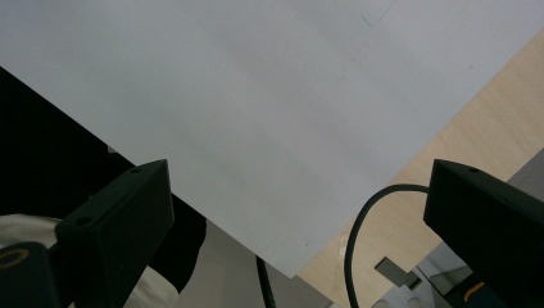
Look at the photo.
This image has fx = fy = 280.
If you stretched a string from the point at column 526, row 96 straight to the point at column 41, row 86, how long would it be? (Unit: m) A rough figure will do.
0.52m
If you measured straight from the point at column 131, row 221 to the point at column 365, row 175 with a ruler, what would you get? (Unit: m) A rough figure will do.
0.28m
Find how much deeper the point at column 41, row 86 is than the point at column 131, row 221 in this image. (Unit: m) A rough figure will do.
0.21m
